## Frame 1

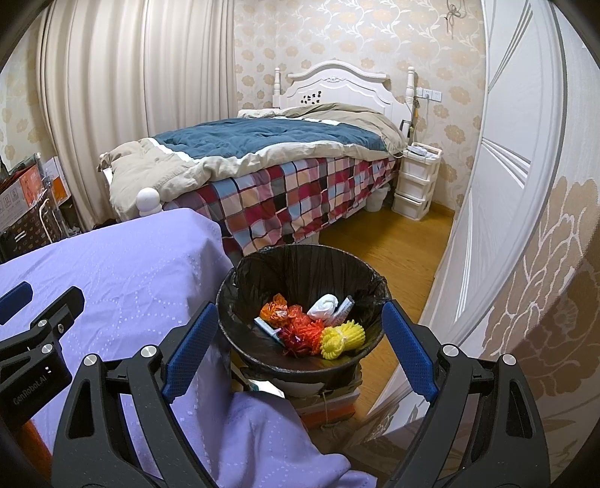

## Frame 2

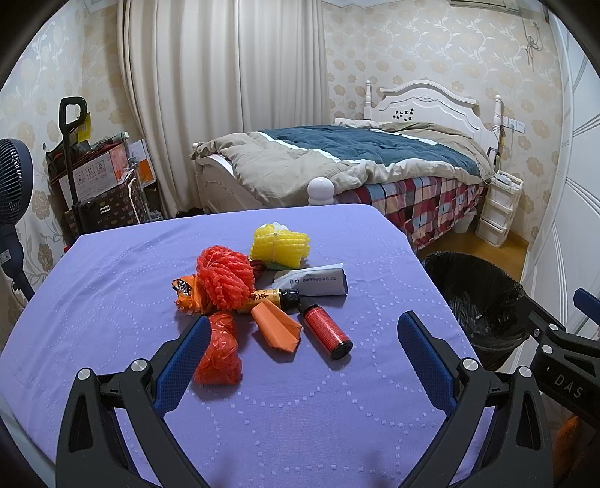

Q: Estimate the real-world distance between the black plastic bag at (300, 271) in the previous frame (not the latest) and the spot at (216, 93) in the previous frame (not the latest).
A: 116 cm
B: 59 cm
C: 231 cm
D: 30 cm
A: C: 231 cm
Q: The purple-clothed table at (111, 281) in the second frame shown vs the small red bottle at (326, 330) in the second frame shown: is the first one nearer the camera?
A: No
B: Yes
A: A: No
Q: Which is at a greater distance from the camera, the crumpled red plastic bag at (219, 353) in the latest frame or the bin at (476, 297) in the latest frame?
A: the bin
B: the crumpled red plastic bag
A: A: the bin
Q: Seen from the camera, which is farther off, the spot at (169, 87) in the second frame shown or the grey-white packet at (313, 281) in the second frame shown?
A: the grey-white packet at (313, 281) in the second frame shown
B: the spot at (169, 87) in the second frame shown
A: B: the spot at (169, 87) in the second frame shown
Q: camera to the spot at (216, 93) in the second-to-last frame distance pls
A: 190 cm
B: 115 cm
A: A: 190 cm
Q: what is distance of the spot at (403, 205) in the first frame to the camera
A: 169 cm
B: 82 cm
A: A: 169 cm
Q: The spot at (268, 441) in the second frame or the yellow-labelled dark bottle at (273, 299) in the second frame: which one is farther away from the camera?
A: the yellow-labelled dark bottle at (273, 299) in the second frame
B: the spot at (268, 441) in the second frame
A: A: the yellow-labelled dark bottle at (273, 299) in the second frame
